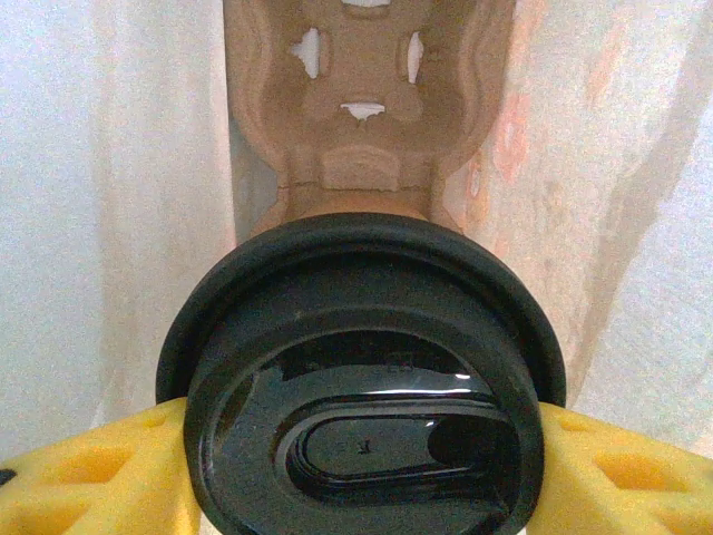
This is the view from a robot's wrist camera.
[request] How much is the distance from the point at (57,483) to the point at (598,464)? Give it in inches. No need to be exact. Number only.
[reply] 3
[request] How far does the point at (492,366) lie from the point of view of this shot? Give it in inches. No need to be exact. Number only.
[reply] 3
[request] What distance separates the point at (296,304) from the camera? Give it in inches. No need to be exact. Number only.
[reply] 3
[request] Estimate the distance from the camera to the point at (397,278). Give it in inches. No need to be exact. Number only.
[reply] 3
